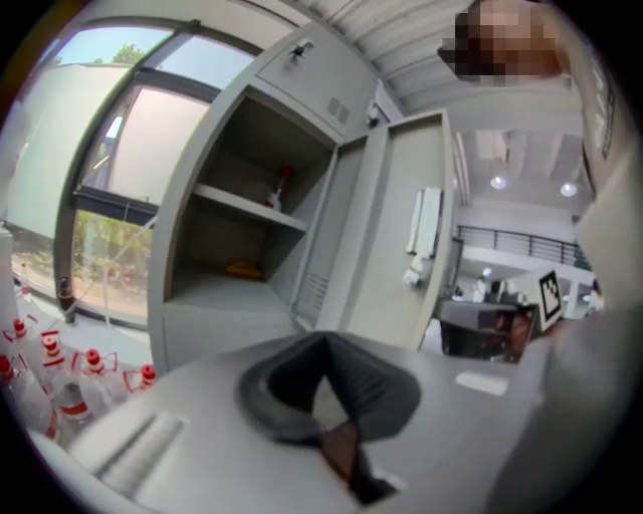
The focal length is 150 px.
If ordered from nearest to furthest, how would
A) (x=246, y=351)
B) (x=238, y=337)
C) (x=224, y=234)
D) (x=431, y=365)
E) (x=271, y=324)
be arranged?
(x=431, y=365) < (x=246, y=351) < (x=238, y=337) < (x=271, y=324) < (x=224, y=234)

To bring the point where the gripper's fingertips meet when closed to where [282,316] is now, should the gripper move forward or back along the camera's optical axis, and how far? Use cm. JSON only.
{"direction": "forward", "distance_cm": 20.1}

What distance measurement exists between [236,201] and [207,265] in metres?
0.375

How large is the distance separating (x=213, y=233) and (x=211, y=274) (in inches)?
7.58

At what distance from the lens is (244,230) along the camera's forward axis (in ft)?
1.856

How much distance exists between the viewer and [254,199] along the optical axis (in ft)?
1.768

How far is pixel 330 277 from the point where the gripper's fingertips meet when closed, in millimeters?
180

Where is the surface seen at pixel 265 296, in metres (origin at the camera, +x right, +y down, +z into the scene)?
(-0.155, 0.104, 0.380)

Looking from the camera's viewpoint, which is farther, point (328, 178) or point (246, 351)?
point (328, 178)

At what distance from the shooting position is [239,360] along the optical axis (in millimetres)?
60

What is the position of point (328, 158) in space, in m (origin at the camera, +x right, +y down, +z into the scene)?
(0.011, -0.270, 0.363)

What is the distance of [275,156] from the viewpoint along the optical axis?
42.7 cm

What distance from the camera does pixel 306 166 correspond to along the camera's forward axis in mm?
450

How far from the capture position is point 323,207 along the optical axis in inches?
12.96

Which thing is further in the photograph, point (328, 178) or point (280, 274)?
point (280, 274)

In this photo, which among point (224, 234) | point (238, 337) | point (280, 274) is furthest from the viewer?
point (224, 234)

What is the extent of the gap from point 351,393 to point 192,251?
2.110 feet

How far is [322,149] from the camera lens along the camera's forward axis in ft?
1.123

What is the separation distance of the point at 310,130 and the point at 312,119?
0.077 ft

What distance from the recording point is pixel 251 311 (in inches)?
10.59

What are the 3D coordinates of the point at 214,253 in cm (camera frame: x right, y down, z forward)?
(-42.5, -1.6, 51.0)

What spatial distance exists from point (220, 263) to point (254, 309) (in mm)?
378

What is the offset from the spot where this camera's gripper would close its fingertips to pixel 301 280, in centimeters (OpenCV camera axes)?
(-5.7, -0.3, 21.7)

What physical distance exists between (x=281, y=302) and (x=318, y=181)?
33.6 cm

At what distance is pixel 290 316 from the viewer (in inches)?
12.75

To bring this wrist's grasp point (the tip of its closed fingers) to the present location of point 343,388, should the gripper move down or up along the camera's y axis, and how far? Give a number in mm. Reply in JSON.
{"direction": "down", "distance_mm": 30}

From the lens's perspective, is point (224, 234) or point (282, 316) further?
point (224, 234)
